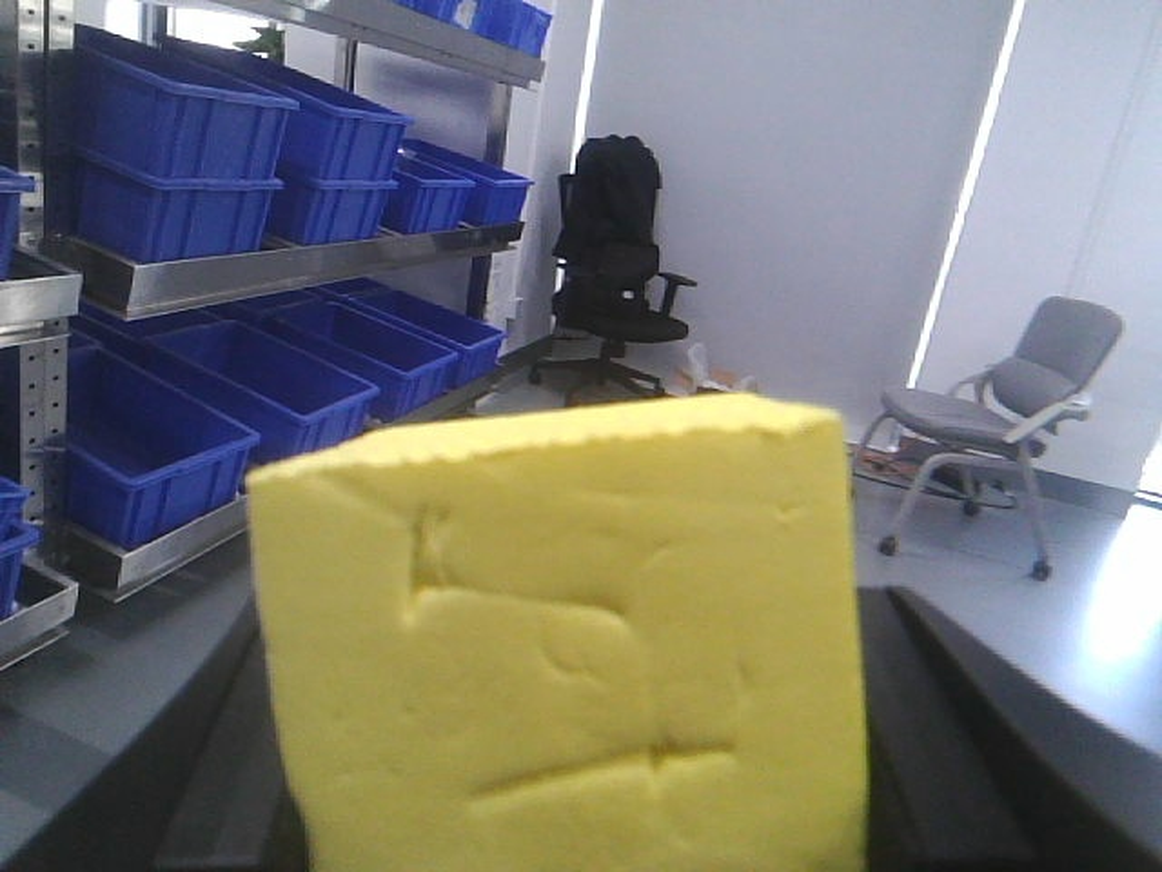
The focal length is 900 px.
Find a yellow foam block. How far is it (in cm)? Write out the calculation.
Position in the image: (565, 636)
Edge pixels: (268, 669), (857, 628)
Apparent size = √((857 − 268)² + (669 − 628)²) = 590 px
Real size ≈ 5.1 cm
Distance from the camera = focal length × real size ÷ apparent size = 900 × 5.1 ÷ 590 = 7.8 cm
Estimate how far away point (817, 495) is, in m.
0.078
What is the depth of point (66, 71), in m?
1.471
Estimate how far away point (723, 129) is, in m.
4.081
